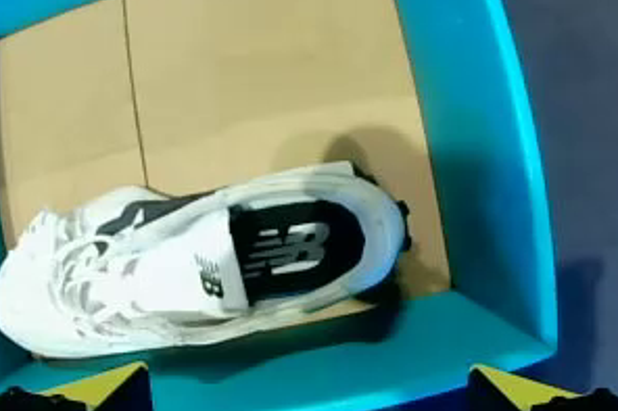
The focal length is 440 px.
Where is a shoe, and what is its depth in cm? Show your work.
Pixel: (136, 272)
Edge pixels: (190, 197), (207, 342)
Size in the image = √((207 − 190)² + (342 − 197)²) = 146 px
True size ≈ 8.0 cm
Depth = focal length × true size / size in the image = 440 × 8.0 / 146 = 24.1 cm
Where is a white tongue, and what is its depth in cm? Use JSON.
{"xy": [186, 274], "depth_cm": 22.2}
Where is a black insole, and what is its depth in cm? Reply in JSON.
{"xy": [293, 247], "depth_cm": 27.2}
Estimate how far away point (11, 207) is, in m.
0.308
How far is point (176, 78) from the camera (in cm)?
31.0
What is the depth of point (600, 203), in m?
0.328
